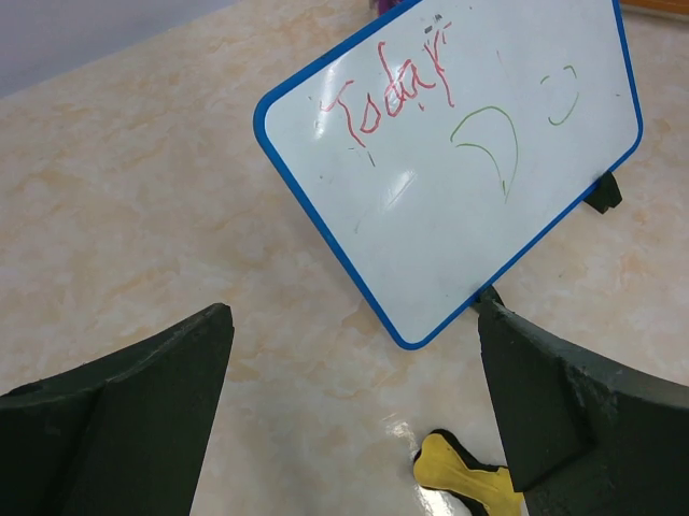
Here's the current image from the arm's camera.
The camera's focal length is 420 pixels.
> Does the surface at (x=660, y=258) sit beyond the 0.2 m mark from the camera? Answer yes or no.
Yes.
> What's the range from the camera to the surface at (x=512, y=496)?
27.6 cm.
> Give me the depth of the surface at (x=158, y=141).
45.9 cm.
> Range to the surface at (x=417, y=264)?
30.2 cm.
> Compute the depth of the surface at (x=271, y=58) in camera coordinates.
49.7 cm.
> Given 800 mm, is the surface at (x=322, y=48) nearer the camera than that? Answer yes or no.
Yes.
